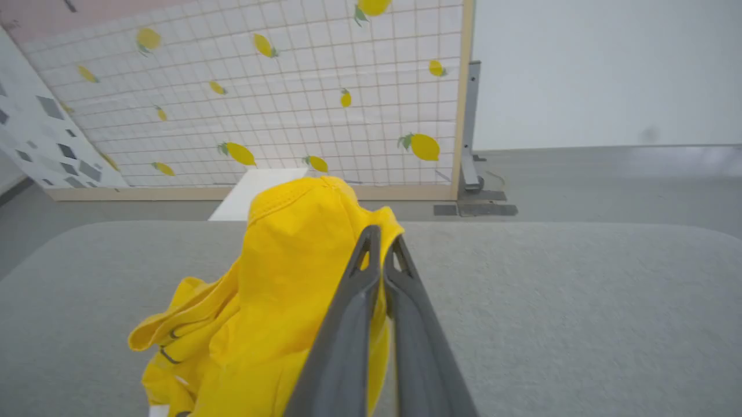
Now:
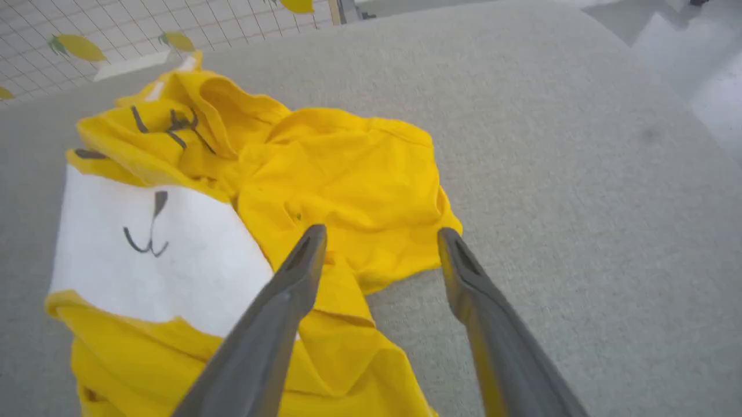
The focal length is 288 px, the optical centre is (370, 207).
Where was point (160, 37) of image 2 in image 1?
[304, 158]
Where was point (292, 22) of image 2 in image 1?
[417, 165]
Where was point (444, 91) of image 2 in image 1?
[651, 379]
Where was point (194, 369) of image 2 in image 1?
out of view
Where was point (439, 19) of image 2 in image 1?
[620, 258]
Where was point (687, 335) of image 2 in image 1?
out of view
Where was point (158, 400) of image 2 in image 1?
out of view
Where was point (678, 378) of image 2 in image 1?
out of view
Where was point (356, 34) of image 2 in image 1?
[529, 257]
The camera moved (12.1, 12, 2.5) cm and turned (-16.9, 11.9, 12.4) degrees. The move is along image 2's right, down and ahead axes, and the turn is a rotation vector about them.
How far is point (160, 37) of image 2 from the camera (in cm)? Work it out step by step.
Match in image 1: (304, 158)
Lens distortion: too large to triangulate
Depth: about 74.1 cm
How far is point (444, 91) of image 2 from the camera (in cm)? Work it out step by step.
Match in image 1: (651, 379)
Lens distortion: too large to triangulate
Depth: about 25.7 cm
